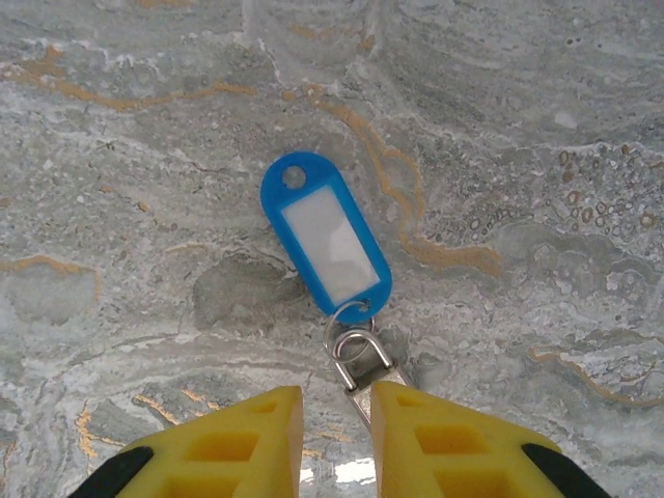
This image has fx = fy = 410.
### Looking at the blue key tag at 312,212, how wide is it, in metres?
0.022 metres

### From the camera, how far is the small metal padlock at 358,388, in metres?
0.118 metres

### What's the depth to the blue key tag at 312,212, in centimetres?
10.9 centimetres

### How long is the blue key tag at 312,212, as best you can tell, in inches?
1.9 inches

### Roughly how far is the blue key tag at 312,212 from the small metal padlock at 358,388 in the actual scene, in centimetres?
5.3 centimetres

